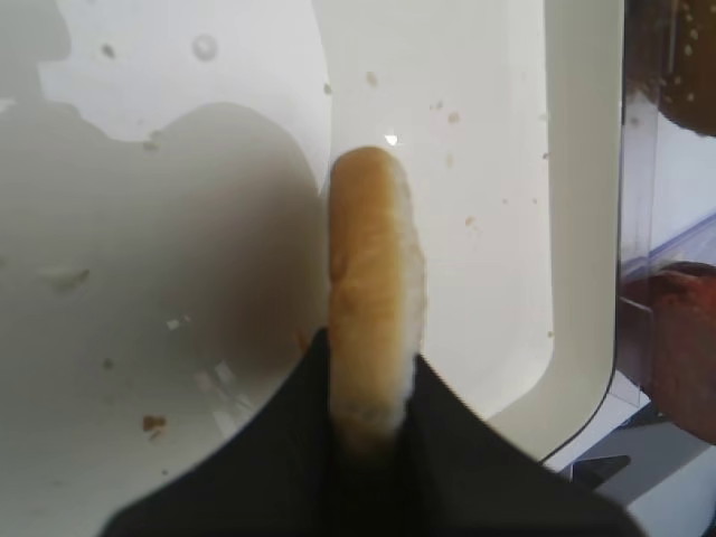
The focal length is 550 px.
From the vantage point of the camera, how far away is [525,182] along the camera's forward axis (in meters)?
0.20

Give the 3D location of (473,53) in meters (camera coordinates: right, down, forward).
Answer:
(0.036, -0.059, 0.173)

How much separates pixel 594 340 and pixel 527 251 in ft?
0.17

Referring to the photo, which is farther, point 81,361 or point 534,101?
point 534,101

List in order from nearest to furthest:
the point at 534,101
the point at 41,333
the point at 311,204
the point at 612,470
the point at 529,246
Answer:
the point at 41,333 → the point at 311,204 → the point at 534,101 → the point at 529,246 → the point at 612,470

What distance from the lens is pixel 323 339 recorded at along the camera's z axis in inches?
4.35

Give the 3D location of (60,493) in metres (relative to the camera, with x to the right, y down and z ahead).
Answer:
(-0.079, 0.067, 0.146)

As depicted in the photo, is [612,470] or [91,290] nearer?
[91,290]

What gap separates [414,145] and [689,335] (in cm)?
13.3

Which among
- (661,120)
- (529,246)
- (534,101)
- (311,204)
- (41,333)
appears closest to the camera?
(41,333)

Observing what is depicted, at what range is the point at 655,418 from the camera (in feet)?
1.19

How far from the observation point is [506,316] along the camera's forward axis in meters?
0.22

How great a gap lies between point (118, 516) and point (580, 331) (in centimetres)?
21.4

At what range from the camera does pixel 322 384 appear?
92 mm

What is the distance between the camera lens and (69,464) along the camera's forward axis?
14.5cm

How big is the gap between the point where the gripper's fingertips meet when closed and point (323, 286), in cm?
5.2

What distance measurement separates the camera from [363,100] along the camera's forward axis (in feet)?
0.52

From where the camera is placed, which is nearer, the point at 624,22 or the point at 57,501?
the point at 57,501

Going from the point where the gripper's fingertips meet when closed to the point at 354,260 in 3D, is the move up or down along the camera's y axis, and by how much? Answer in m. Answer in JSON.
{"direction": "up", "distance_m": 0.025}

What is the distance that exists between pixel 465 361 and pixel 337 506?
137 mm

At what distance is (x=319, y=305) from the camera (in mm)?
171

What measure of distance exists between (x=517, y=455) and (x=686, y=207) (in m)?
0.25

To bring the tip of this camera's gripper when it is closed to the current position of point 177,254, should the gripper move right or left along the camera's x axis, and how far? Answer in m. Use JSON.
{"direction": "left", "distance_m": 0.048}

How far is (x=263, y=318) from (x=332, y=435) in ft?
0.26

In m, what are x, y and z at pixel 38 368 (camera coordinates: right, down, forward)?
(-0.077, 0.031, 0.134)

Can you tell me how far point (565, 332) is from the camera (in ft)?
0.78

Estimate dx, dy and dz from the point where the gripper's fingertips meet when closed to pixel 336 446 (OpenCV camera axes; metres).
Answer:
(-0.005, 0.005, -0.033)
